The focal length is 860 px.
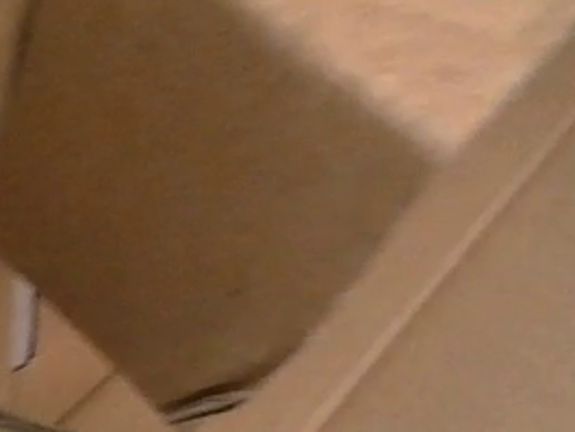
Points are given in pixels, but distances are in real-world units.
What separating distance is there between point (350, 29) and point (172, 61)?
0.055ft

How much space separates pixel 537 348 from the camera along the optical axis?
0.863ft

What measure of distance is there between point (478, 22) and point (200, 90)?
2.6 centimetres

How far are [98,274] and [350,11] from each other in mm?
42

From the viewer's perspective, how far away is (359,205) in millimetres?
79

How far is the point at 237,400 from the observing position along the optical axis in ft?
0.31

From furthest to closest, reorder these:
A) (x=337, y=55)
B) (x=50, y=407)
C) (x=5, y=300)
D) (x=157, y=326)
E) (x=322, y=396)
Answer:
(x=322, y=396)
(x=50, y=407)
(x=5, y=300)
(x=157, y=326)
(x=337, y=55)

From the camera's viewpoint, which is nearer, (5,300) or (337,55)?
(337,55)

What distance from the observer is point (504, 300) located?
0.27 m

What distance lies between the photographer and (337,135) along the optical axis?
0.254 feet

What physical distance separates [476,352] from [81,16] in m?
0.20

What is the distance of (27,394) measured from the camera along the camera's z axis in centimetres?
21.2

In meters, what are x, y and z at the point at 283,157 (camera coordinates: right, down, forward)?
(-0.001, -0.005, 0.081)

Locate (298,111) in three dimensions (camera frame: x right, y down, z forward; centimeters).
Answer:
(0.1, -0.9, 7.8)

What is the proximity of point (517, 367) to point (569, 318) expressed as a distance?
0.03m

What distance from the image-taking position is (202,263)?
9.0cm

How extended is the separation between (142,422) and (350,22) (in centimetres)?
16.0

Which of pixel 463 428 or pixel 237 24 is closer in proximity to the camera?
pixel 237 24

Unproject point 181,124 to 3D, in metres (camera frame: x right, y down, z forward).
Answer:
(-0.011, -0.009, 0.085)

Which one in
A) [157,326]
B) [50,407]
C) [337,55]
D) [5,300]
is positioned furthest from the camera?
[50,407]

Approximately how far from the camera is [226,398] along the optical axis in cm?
9.6

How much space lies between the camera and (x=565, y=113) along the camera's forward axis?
1.080ft

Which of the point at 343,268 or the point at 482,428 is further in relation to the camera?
the point at 482,428
